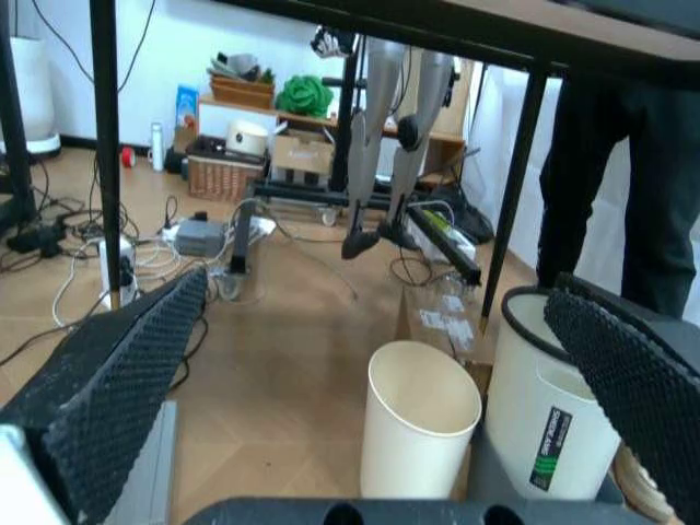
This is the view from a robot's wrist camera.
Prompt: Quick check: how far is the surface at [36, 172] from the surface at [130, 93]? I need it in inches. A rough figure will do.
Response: 26 in

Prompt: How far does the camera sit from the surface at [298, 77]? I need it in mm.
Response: 2260 mm

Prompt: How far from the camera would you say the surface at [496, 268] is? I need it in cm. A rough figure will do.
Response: 116 cm

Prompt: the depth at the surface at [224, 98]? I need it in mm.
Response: 2138 mm

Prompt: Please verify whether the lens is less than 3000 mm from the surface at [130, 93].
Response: yep

